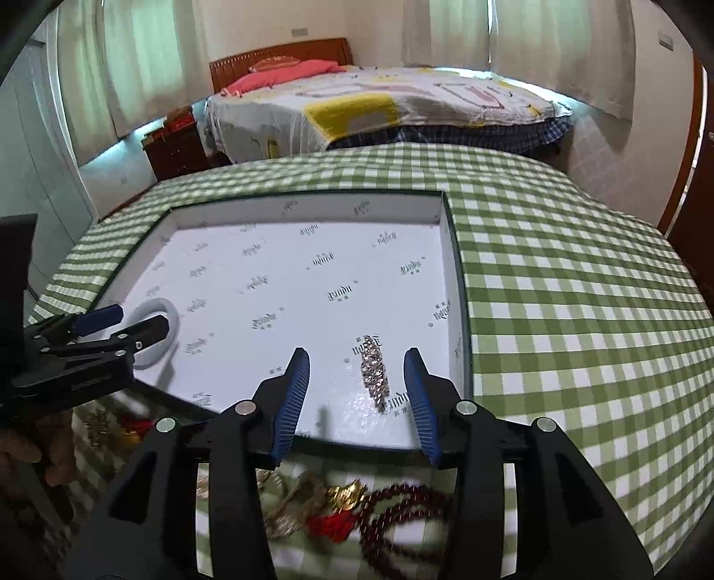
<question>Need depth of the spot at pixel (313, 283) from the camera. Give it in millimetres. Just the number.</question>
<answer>211</answer>
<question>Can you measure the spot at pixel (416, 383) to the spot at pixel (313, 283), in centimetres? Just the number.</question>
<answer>13.8</answer>
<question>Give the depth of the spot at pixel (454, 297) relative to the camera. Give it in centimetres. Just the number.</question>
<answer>16.8</answer>
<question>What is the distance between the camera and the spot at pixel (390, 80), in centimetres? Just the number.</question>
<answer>78.2</answer>
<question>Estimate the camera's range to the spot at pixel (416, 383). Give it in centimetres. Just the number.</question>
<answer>9.0</answer>
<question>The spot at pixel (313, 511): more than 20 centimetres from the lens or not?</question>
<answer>no</answer>
